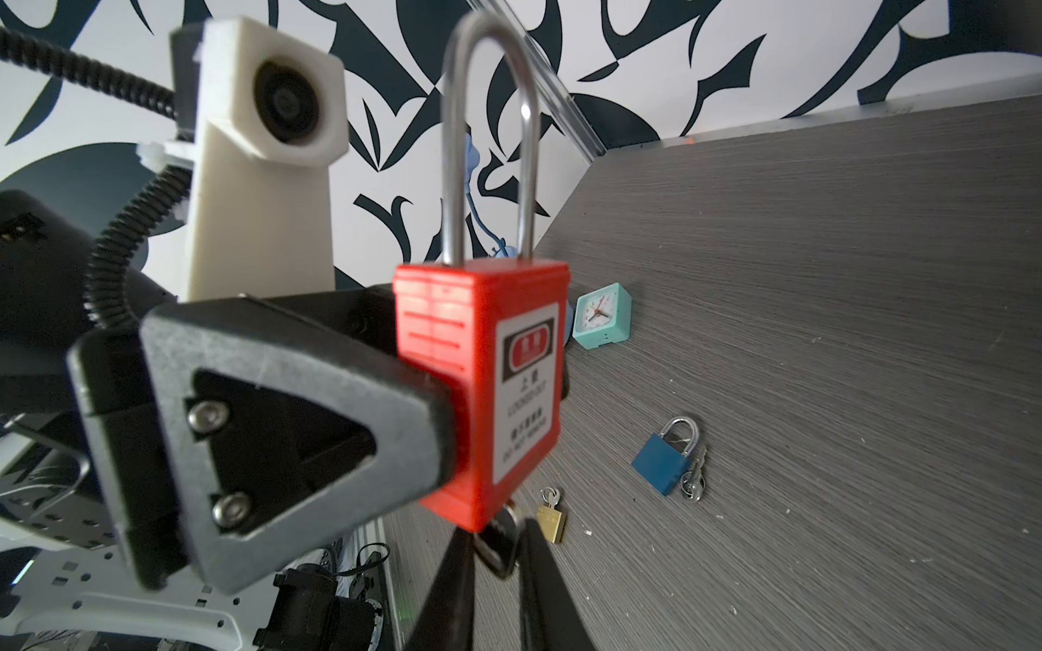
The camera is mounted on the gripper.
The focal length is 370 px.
If the arm is centered on the red padlock at <479, 310> and needs to be centered on the blue padlock at <660, 464>, does it move left or right in the camera view? -> right
If both were identical tools, which would look smaller to this wrist camera, the brass padlock at <547, 511> or the red padlock at <479, 310>? -> the brass padlock
If this were one lens of a stereo pair, which would show the larger disparity between left and right images: the blue padlock at <660, 464> or the red padlock at <479, 310>? -> the red padlock
To stop the blue padlock at <660, 464> from being pushed sideways into the red padlock at <479, 310>, which side of the blue padlock at <660, 464> should a stopper go on, left or right, as the camera sees it? -> left
